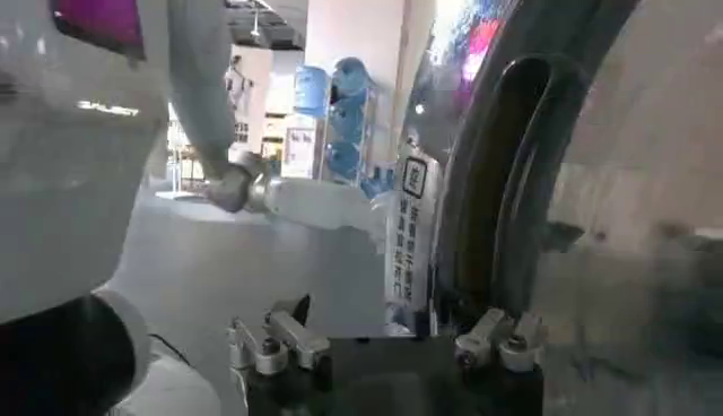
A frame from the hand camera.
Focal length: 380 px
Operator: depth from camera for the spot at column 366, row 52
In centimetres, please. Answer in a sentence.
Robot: The scene depth at the spot at column 366, row 52 is 371 centimetres.
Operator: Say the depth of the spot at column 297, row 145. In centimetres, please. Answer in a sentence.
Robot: The camera is separated from the spot at column 297, row 145 by 356 centimetres.
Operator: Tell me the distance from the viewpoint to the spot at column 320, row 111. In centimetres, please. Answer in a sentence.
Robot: The spot at column 320, row 111 lies at roughly 354 centimetres from the camera.
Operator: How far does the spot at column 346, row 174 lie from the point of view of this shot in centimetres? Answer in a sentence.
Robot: The distance from the camera to the spot at column 346, row 174 is 360 centimetres.
